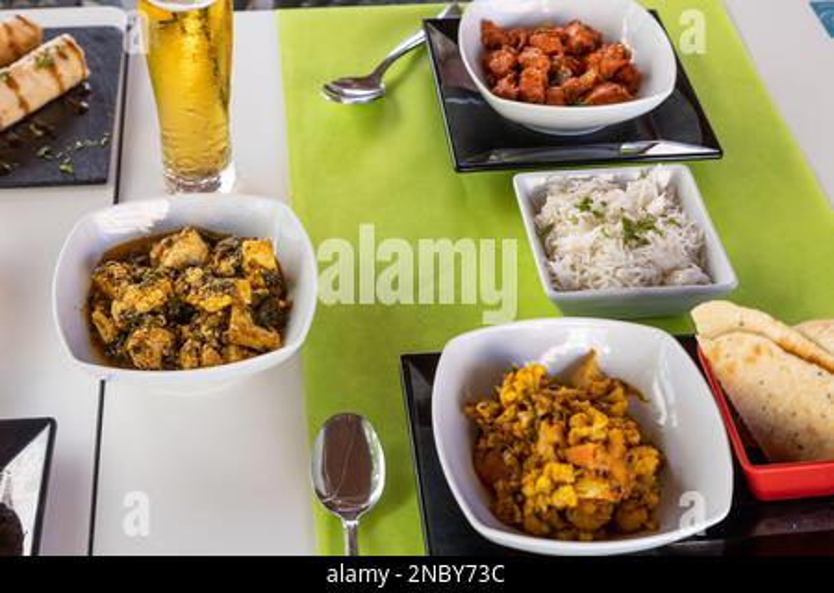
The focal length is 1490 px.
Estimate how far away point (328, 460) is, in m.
0.886
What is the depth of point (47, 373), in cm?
93.8
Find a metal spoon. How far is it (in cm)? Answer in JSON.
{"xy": [349, 471], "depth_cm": 88.0}
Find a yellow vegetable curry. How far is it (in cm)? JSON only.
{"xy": [566, 454], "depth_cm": 84.8}
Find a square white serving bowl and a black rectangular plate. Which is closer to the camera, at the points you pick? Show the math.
Square white serving bowl: at (658, 419), depth ≈ 89.0 cm
Black rectangular plate: at (556, 151), depth ≈ 109.2 cm
Compare the depths: 89.0 < 109.2
Answer: square white serving bowl
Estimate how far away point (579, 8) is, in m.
1.204
